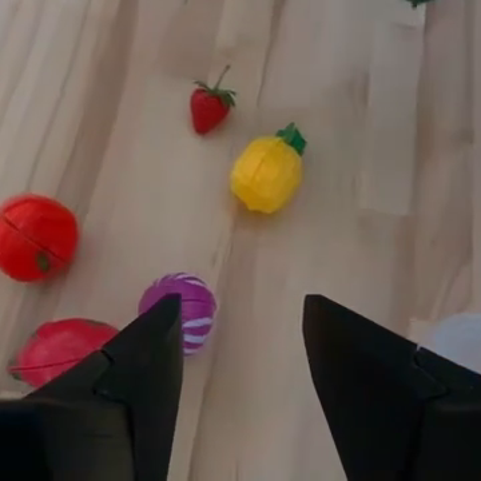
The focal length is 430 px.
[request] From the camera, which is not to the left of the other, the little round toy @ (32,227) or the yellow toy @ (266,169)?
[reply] the yellow toy
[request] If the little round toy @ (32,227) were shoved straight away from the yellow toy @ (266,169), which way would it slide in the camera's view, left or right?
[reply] left
